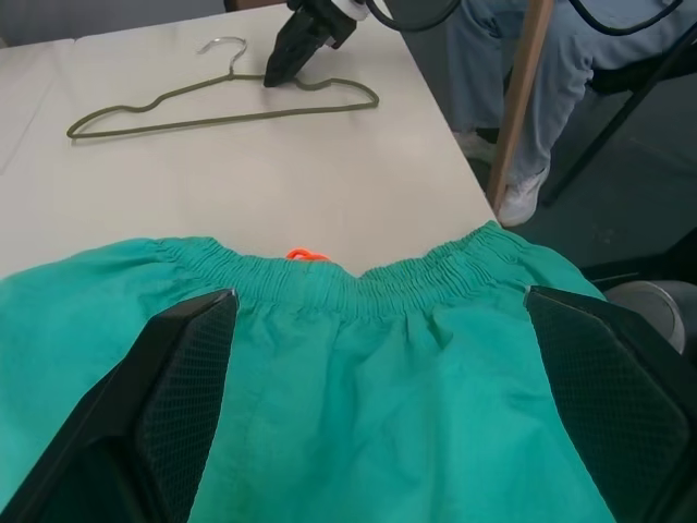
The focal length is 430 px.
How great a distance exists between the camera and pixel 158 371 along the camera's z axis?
0.214 feet

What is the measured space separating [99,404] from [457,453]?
0.468ft

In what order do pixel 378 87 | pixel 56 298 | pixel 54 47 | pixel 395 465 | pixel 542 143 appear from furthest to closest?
pixel 542 143
pixel 54 47
pixel 378 87
pixel 56 298
pixel 395 465

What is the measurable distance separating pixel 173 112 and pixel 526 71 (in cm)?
71.4

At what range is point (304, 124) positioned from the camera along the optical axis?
1.212 ft

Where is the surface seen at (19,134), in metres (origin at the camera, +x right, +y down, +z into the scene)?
(-0.323, -0.126, 0.408)

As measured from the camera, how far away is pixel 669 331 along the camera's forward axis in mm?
334

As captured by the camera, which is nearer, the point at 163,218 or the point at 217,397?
the point at 217,397

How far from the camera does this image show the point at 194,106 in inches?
16.03

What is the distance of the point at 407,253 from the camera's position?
0.269 m

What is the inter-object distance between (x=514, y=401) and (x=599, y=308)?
0.359 feet

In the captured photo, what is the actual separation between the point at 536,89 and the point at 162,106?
78.0cm

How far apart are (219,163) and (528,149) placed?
867 mm

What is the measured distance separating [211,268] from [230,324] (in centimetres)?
14.9

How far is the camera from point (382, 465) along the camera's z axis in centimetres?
16.7

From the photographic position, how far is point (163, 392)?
6.5 cm

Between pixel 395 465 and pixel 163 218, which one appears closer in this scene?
pixel 395 465

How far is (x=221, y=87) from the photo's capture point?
42.4 cm

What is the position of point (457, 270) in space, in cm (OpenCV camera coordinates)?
(5.7, 0.4, 23.1)

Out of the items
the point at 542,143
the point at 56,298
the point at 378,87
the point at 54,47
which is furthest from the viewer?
the point at 542,143

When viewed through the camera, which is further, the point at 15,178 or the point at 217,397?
the point at 15,178

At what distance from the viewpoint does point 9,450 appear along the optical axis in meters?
0.181

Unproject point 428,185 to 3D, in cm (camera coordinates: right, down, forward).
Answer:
(5.5, -5.6, 30.7)
